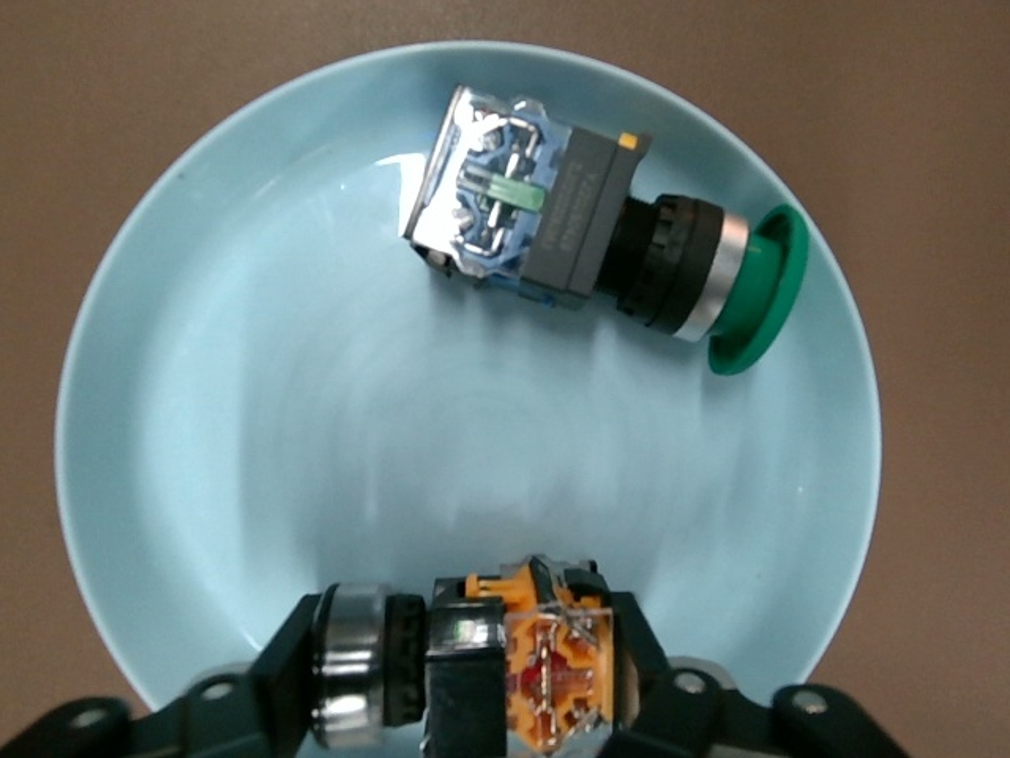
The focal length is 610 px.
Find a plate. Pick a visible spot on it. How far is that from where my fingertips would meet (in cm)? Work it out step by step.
Where the fingertips would meet: pixel (471, 617), depth ~ 16.4 cm
Plate: pixel (300, 411), depth ~ 15.1 cm
Forward = object depth - fingertip depth = 15.1 - 16.4 = -1.3 cm
Right of the fingertips ~ -4.1 cm
Down from the fingertips ~ -5.6 cm
Straight-line distance = sqrt(forward**2 + right**2 + down**2) = sqrt((-1.3)**2 + (-4.1)**2 + (-5.6)**2) = 7.1 cm
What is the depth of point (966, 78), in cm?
15.1
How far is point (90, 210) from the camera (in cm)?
14.7
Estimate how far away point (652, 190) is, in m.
0.14
